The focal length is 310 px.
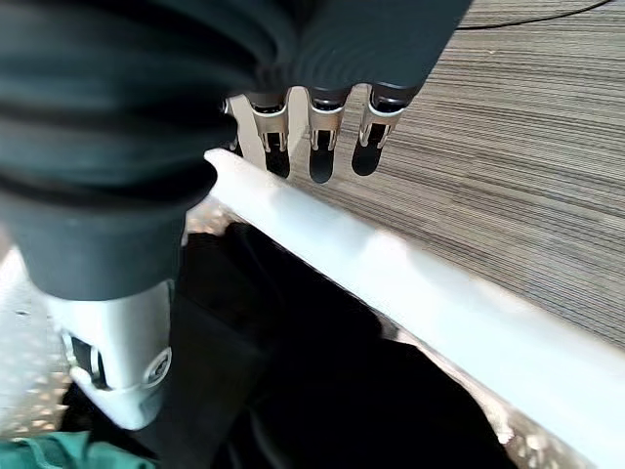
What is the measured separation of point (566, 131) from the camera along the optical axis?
63.5cm

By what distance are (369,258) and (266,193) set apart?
0.051 metres

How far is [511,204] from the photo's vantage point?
65.8 cm

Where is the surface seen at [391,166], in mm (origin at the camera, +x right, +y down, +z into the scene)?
(252, -224, 835)

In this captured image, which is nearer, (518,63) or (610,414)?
(610,414)

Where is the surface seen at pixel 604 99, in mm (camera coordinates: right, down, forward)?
(618, -302, 609)

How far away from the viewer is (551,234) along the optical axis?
0.608 m

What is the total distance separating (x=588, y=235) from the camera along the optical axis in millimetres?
575

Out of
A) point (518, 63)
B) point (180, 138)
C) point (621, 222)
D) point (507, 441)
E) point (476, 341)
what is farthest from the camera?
point (518, 63)

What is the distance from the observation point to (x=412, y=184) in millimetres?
788

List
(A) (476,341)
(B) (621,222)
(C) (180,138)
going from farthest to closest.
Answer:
1. (B) (621,222)
2. (A) (476,341)
3. (C) (180,138)

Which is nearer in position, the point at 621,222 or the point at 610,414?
the point at 610,414

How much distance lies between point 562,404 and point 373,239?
57mm

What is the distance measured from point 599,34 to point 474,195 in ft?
1.378

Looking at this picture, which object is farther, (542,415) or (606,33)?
(606,33)

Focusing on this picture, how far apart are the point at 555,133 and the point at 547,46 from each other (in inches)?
8.81

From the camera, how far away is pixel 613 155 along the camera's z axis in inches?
22.90

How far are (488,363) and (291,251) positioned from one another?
68 millimetres

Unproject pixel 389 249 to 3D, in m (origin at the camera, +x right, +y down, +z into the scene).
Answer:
(0.026, 0.000, 0.089)

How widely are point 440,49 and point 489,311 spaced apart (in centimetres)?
6.3

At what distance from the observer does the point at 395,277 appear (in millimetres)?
85

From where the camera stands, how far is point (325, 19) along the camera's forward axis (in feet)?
0.173

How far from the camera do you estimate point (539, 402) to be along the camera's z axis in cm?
6.8
